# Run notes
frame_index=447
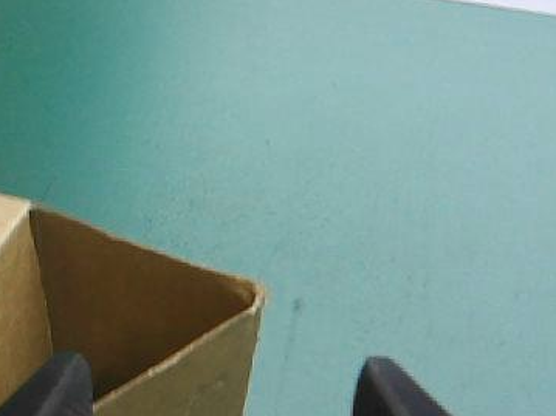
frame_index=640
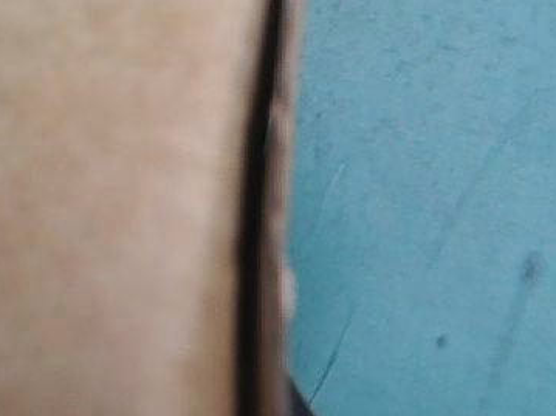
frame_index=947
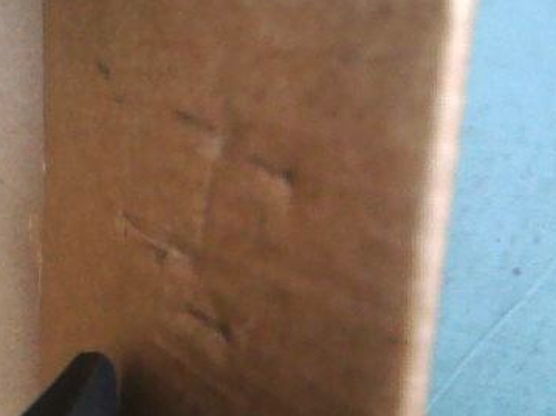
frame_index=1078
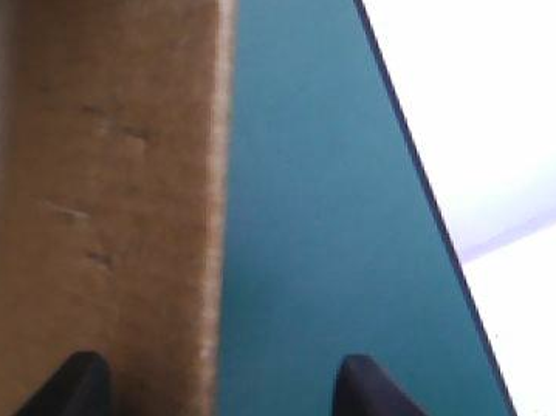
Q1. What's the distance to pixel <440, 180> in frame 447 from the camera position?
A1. 58.7 cm

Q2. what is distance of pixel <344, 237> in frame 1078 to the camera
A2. 22.1 cm

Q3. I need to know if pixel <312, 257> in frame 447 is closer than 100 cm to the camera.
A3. yep

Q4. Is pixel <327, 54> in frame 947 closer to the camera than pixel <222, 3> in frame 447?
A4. yep

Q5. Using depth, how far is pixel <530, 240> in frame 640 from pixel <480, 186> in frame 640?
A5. 2.4 cm

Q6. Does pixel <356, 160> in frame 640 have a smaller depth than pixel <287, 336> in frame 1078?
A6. nope

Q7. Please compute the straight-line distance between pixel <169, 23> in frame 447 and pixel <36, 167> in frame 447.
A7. 19.2 cm

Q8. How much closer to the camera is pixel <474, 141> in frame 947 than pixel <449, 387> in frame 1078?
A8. 4.2 cm

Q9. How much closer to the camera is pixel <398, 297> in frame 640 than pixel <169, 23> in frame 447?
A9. 39.6 cm

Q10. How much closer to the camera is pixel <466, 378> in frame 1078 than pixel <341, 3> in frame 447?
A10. 47.0 cm

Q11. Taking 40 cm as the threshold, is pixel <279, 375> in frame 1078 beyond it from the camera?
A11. nope

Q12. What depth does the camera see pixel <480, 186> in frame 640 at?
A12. 26.4 cm

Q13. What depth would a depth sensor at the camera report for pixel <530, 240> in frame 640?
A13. 26.5 cm

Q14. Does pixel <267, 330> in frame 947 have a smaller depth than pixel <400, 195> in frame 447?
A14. yep

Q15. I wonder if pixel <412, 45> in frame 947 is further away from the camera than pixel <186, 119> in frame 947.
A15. nope

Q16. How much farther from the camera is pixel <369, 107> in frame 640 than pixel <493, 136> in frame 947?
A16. 7.3 cm

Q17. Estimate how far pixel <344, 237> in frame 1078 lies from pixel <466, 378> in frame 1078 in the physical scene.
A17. 5.6 cm

